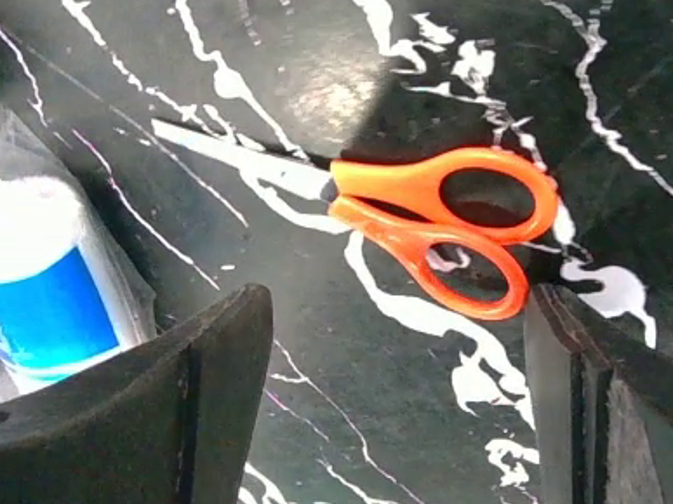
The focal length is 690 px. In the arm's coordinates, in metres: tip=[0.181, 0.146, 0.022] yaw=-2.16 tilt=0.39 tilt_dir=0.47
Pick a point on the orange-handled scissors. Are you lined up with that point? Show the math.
Orange-handled scissors: at (437, 211)
Where the gripper would land: (409, 274)
Error right in the image ≈ 0.006 m
Error up in the image ≈ 0.020 m
Image right, in the arm's axes = (cos(yaw), sin(yaw)) = (cos(-2.16), sin(-2.16)) = (-0.556, -0.831)
Image up, in the arm's axes = (-sin(yaw), cos(yaw)) = (0.831, -0.556)
Move = error right × image right + error up × image up = 0.006 × (-0.556, -0.831) + 0.020 × (0.831, -0.556) = (0.013, -0.016) m
Target = tip + move = (0.181, 0.146) + (0.013, -0.016) = (0.194, 0.130) m
Distance to move = √(0.013² + (-0.016)²) = 0.021 m
Lined up (within 0.02 m)? 0.021 ≥ 0.02, so no
